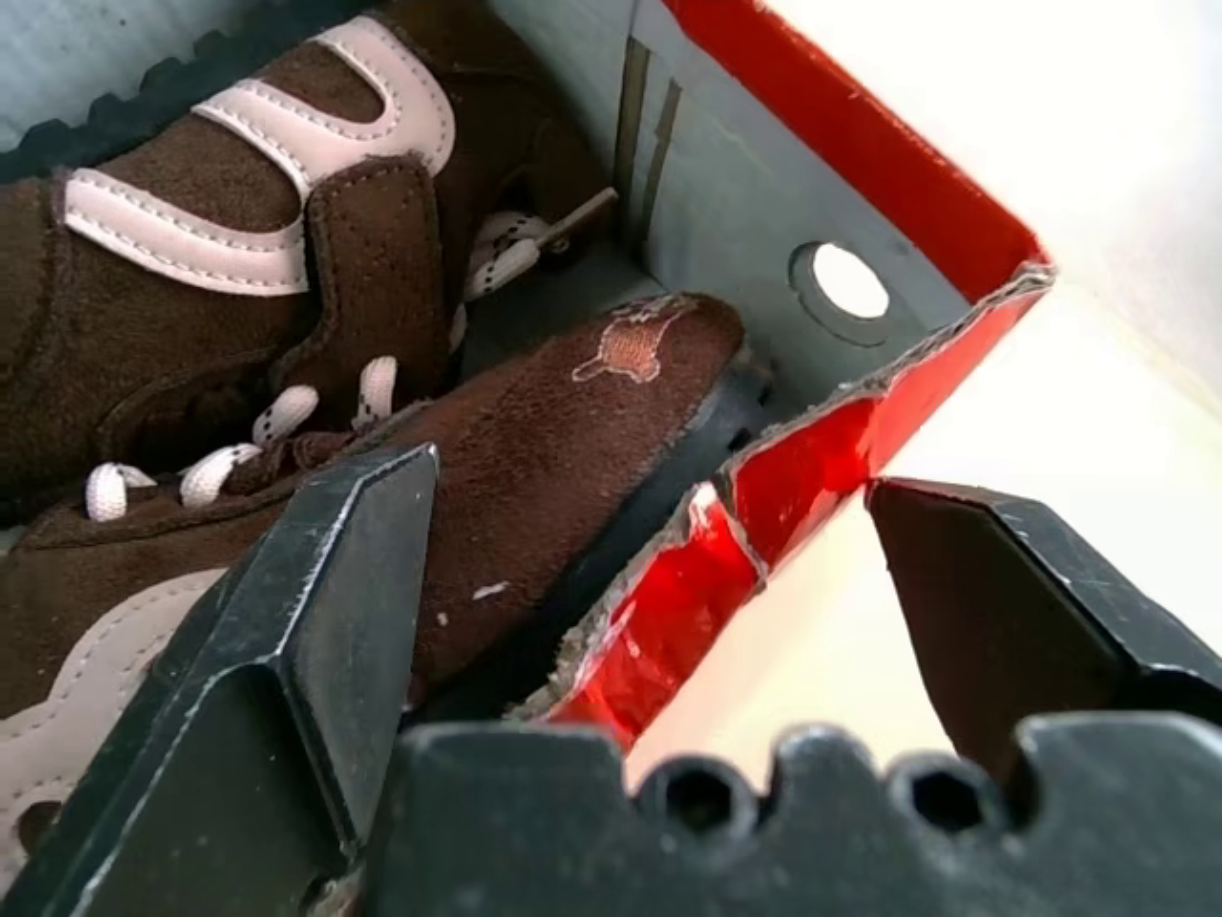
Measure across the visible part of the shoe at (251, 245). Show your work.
Physical span ≈ 5.6 cm
Edge pixels: (188, 115), (338, 425)
Apparent span = sqrt((338 - 188)^2 + (425 - 115)^2) = 344 px
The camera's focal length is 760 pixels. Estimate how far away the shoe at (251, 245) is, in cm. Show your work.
Depth = focal length * physical span / apparent span = 760 * 5.6 / 344 = 12.4 cm
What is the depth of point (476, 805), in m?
0.048
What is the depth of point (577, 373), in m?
0.109
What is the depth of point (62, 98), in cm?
13.0
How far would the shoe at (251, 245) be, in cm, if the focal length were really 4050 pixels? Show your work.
Depth = focal length * physical span / apparent span = 4050 * 5.6 / 344 = 65.9 cm
